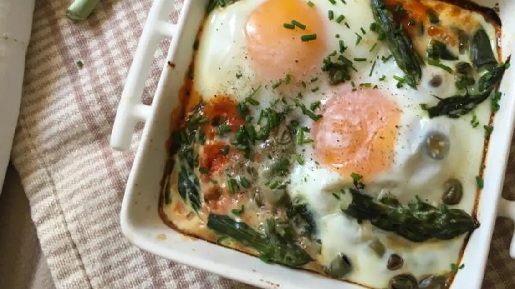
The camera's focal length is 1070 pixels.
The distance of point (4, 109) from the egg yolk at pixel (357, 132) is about 163 mm.
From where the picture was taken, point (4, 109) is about 475 mm away.
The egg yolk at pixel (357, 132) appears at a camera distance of 425 mm.
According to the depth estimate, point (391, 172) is 420 mm from the camera.
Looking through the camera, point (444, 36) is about 438 mm away.
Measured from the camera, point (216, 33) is 441 mm away.
